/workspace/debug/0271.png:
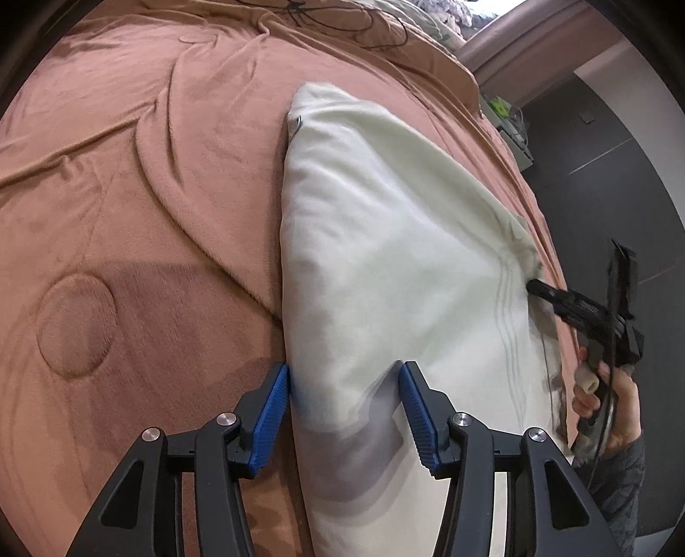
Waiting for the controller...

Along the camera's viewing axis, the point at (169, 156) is 13.4 centimetres out.
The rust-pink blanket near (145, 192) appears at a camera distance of 12.0 centimetres.
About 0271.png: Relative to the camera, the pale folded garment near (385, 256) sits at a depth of 14.0 centimetres.
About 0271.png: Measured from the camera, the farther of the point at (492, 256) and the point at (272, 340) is the point at (492, 256).
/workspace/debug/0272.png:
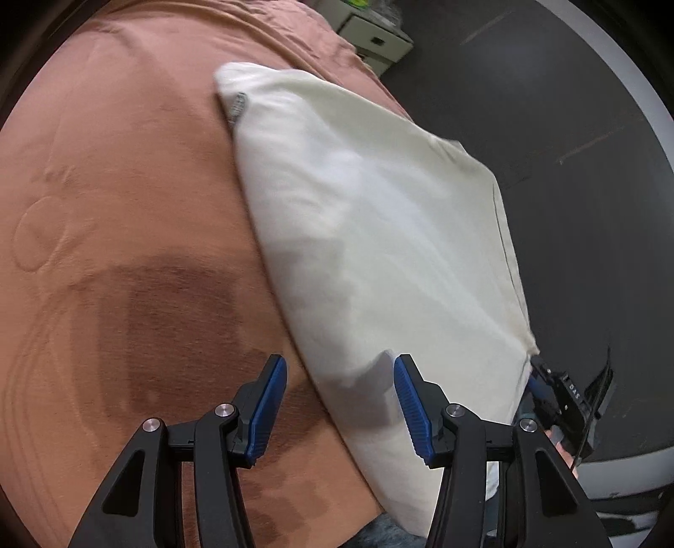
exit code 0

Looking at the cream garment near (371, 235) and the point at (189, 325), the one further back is the cream garment near (371, 235).
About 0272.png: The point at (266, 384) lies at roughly 9.3 centimetres from the camera.
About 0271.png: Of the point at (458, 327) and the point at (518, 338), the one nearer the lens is the point at (458, 327).
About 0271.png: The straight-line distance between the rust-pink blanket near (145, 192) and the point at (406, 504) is 22.8 centimetres.
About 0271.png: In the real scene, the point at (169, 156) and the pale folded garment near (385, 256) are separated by 15.1 centimetres, point to point.
